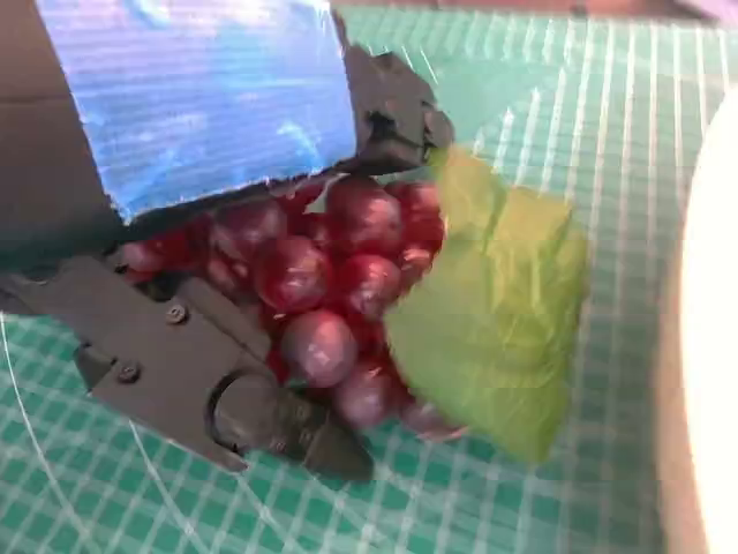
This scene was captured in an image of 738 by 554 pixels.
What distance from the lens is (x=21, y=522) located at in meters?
0.126

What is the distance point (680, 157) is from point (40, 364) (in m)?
0.247

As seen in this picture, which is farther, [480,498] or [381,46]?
[381,46]

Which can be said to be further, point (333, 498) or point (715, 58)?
point (715, 58)

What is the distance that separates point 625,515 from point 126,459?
0.137 meters

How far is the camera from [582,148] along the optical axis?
18.4 centimetres

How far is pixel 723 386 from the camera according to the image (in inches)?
2.66

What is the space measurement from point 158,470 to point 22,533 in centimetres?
3.8

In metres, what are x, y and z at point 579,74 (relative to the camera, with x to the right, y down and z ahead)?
(0.100, -0.097, 0.211)

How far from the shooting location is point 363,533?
115mm

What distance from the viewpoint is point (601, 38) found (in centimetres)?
22.5

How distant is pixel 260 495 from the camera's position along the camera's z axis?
123mm

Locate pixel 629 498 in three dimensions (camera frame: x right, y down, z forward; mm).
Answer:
(66, 55, 113)

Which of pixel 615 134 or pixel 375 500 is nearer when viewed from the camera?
pixel 375 500

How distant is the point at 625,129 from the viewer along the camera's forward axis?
187 millimetres

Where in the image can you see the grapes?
[336, 294]

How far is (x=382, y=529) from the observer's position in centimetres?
11.5

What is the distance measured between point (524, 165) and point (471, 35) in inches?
4.02
